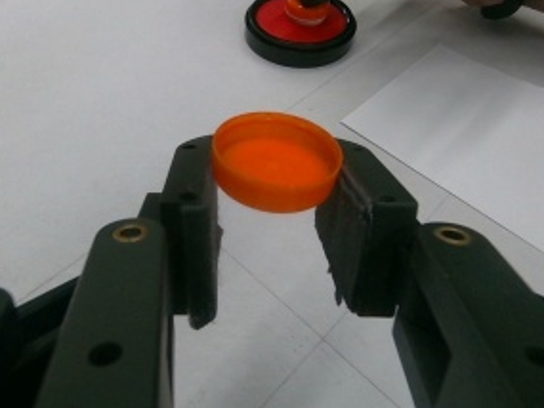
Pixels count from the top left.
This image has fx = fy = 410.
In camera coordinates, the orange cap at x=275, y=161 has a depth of 108mm.
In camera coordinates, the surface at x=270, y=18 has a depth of 257mm.
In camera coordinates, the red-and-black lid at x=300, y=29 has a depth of 251mm.
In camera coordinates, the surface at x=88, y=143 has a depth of 200mm.
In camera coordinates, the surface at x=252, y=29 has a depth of 248mm.
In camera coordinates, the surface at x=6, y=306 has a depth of 58mm.
